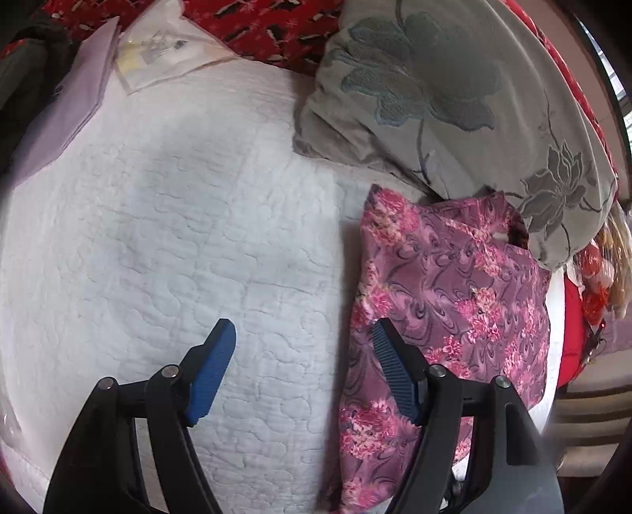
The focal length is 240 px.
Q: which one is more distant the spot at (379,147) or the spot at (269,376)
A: spot at (379,147)
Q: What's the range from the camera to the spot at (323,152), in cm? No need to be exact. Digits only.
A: 21
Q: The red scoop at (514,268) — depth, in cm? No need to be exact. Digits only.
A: not in frame
